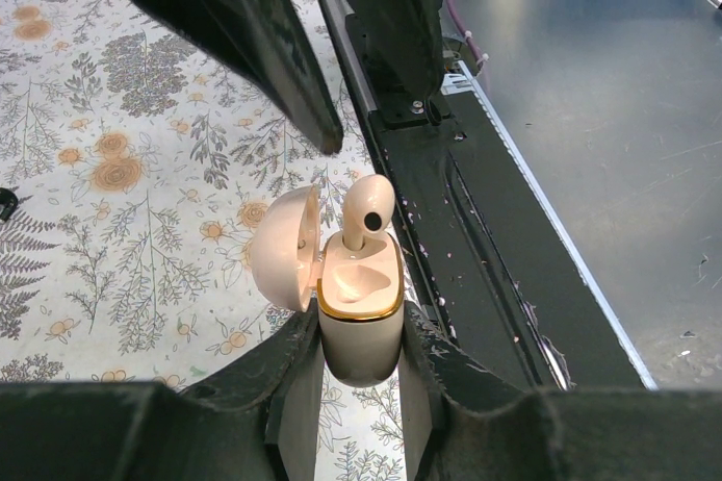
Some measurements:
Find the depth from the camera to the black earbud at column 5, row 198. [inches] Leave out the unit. 15.0
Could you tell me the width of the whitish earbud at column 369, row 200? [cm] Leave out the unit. 1.4
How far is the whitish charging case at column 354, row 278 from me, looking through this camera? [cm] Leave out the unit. 12.1
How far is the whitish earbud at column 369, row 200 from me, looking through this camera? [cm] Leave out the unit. 12.9
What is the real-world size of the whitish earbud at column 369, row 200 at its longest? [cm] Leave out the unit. 2.2
